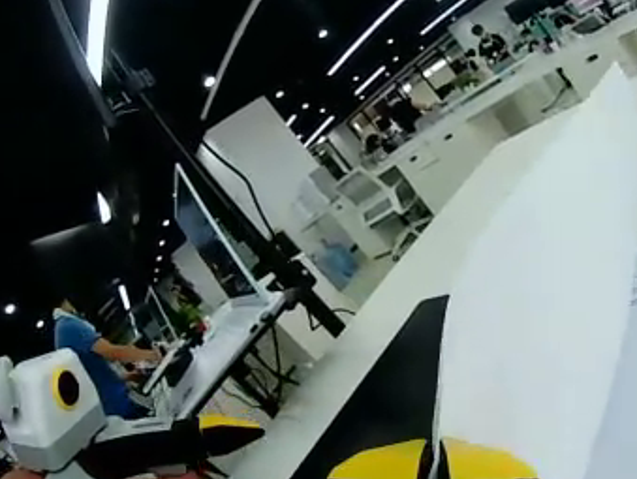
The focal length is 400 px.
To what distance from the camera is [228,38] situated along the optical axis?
3661 millimetres

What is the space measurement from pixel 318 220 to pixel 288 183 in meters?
0.694

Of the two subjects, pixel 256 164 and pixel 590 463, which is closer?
pixel 590 463

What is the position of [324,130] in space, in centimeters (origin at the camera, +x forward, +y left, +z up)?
(585.6, -3.5, 163.1)

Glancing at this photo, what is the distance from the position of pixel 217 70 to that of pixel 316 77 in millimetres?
2101

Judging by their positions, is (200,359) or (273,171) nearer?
(200,359)

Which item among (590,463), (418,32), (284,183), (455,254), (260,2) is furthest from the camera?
(418,32)

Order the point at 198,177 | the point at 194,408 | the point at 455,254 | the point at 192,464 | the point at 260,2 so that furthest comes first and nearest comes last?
the point at 260,2, the point at 198,177, the point at 455,254, the point at 194,408, the point at 192,464

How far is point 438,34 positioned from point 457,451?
253.46 inches

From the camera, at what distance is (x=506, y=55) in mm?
4616

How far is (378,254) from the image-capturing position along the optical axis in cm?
374.3

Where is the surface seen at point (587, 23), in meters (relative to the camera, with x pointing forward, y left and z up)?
(2.539, -2.182, 2.015)

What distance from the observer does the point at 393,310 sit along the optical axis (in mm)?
589

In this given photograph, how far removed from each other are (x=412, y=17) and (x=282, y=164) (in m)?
3.072

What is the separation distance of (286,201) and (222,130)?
1.267m

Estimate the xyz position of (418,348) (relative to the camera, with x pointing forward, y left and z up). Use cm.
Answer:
(43.1, -11.1, -12.5)

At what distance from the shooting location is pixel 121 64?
688 millimetres

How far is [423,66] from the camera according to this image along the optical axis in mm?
5352

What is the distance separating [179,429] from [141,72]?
2.344 ft

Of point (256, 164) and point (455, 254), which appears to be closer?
point (455, 254)

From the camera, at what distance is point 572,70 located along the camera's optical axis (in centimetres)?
176.1

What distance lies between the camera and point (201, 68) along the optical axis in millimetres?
3906

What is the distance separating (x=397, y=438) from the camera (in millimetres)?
320
